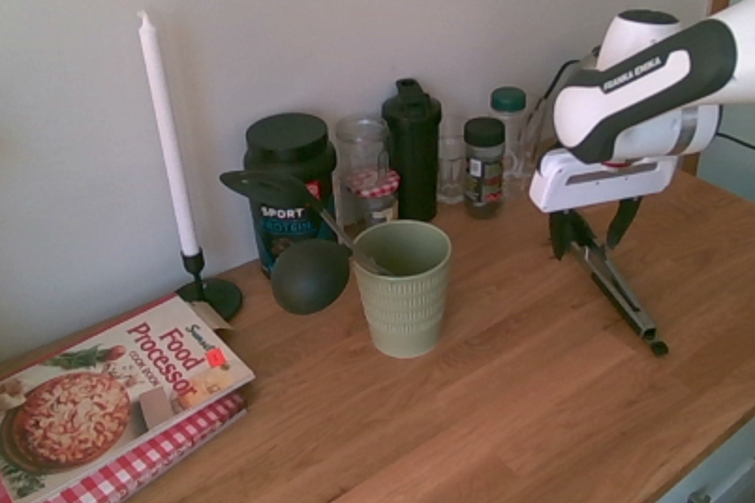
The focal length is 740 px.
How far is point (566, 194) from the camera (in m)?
0.927
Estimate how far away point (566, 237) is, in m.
0.984
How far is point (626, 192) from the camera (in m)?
0.963
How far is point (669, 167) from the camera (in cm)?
96.3
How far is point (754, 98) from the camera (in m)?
0.607
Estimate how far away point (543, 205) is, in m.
0.925
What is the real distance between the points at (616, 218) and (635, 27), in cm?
30.4
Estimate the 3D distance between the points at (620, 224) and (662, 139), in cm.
26.7
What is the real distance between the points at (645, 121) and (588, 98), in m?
0.070
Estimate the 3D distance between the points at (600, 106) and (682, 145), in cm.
11.9
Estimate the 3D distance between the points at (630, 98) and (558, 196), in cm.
25.6
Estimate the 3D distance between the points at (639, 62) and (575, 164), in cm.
24.7
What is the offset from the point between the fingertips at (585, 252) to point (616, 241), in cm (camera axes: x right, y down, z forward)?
4.3, -1.6, -0.5
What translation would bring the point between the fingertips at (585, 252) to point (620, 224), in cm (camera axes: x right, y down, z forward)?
4.4, -4.0, -1.9
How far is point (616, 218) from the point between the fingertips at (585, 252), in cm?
6.4
